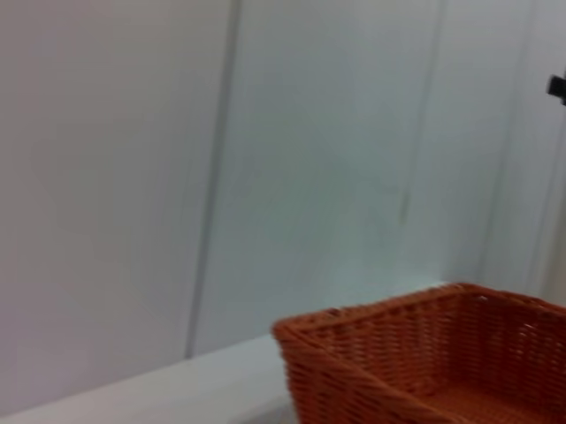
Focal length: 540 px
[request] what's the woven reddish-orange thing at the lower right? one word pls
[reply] Basket
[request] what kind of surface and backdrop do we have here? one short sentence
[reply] It's a white surface with plain pale panels behind it.
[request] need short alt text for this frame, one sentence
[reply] A reddish-orange woven container sits on a white surface in front of pale wall panels.
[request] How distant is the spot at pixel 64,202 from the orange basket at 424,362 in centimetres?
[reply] 36.7
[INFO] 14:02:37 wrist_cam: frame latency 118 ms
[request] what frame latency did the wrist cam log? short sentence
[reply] The wrist cam logged a frame latency of 118 ms.
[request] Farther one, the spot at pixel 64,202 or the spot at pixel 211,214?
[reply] spot at pixel 211,214
